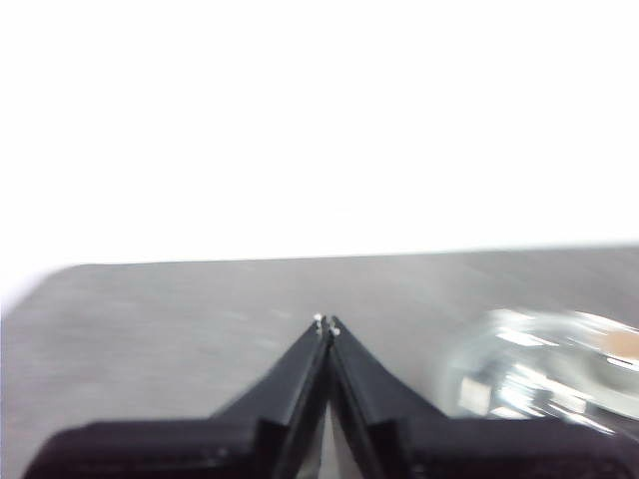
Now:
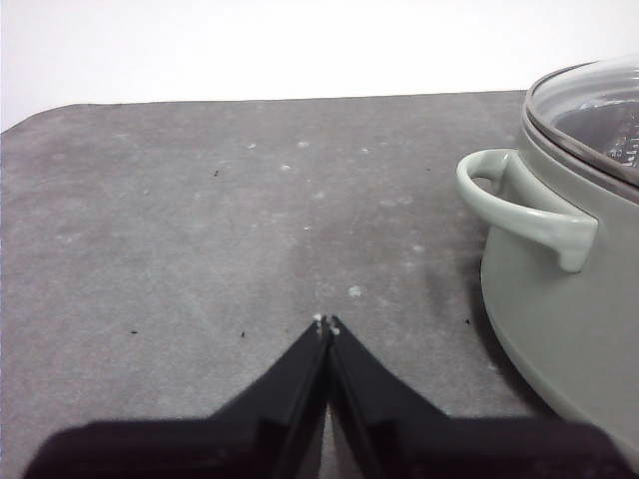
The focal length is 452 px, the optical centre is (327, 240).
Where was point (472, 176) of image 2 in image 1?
hidden
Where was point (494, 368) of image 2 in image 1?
out of view
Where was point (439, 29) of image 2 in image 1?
[373, 192]
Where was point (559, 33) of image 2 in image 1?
[468, 192]
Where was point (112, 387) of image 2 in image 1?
out of view
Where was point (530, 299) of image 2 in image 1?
out of view
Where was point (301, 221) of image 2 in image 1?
hidden
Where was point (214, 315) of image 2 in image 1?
out of view
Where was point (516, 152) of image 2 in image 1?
hidden
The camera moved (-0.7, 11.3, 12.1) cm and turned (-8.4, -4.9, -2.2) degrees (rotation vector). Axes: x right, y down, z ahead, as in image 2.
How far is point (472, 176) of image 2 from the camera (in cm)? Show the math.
Same point in image 1: hidden, so can't triangulate
Depth by eye ≈ 23.1 cm
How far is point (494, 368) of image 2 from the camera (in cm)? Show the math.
Same point in image 1: out of view, so can't triangulate
Depth by eye ≈ 26.6 cm
